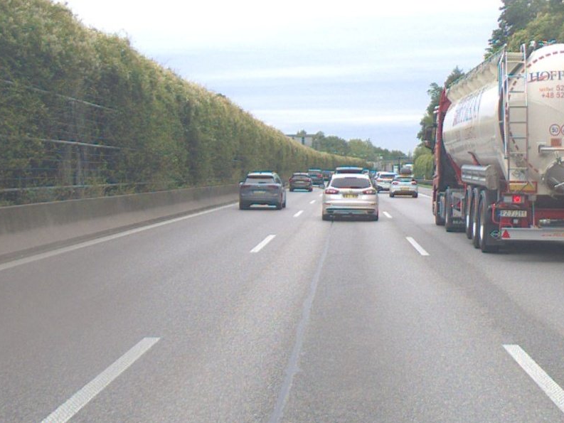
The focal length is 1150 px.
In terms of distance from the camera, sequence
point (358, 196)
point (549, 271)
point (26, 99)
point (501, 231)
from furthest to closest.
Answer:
1. point (358, 196)
2. point (26, 99)
3. point (501, 231)
4. point (549, 271)

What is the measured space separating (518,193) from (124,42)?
54.8 ft

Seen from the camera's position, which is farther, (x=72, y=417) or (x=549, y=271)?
(x=549, y=271)

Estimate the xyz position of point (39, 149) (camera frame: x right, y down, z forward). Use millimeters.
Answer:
(-5184, -1282, 25202)

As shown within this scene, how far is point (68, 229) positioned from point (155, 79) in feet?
42.8

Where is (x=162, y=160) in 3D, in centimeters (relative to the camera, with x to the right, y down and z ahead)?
(-404, -168, 3956)

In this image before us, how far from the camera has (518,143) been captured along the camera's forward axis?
18.8 m

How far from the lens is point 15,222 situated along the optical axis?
20.8 m

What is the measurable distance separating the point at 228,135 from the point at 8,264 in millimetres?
40435

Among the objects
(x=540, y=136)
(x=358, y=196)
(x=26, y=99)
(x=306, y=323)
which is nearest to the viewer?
(x=306, y=323)

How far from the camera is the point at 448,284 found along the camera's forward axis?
1585 centimetres

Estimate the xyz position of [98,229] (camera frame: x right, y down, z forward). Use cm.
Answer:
(-417, 37, 2679)

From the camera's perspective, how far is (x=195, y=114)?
148 feet

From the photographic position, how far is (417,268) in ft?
60.9

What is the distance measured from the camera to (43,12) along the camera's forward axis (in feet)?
80.7

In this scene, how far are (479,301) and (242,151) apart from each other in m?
55.5

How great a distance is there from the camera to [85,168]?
30.7 meters

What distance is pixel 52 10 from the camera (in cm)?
2603

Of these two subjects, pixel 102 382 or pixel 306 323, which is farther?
pixel 306 323

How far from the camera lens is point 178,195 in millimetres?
40222

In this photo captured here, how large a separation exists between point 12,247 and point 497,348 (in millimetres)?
11936

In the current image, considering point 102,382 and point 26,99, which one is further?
point 26,99

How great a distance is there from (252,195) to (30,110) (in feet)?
73.0
